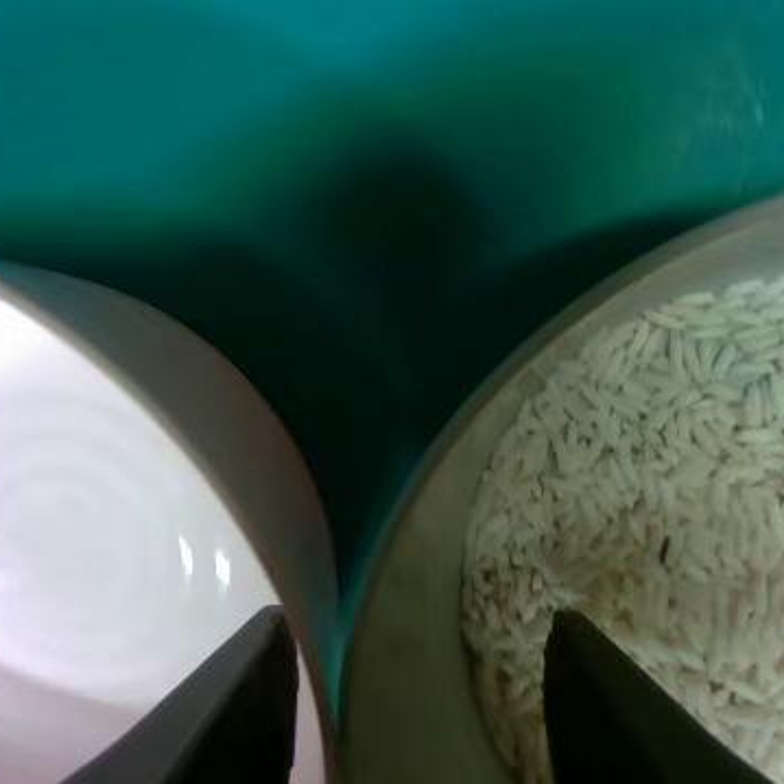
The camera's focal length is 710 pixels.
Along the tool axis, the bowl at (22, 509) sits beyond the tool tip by 3 cm.
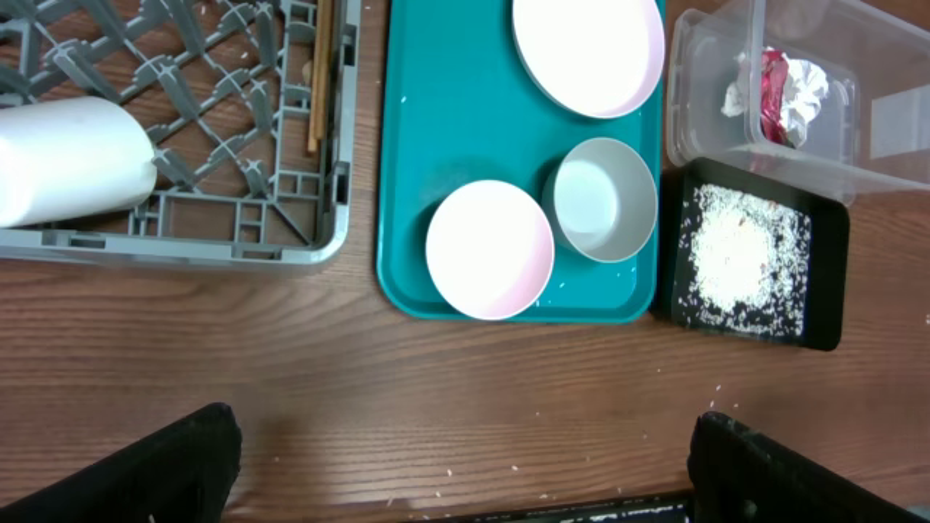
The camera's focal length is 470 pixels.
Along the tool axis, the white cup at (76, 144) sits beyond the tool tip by 20 cm.
